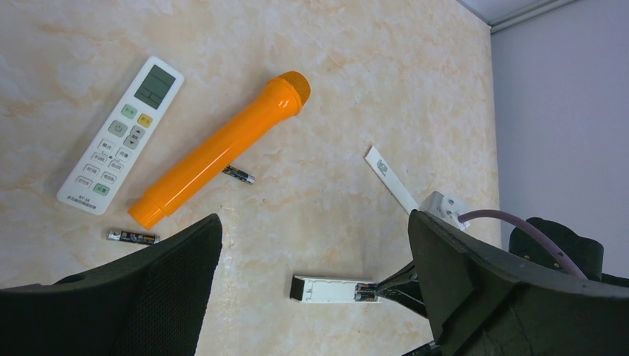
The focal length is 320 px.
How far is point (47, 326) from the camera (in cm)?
5.1
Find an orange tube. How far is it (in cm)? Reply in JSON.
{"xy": [278, 104], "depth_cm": 35.2}
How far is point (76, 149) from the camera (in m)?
0.269
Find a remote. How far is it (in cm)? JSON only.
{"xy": [88, 189], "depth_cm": 25.7}
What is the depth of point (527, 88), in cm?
80.8
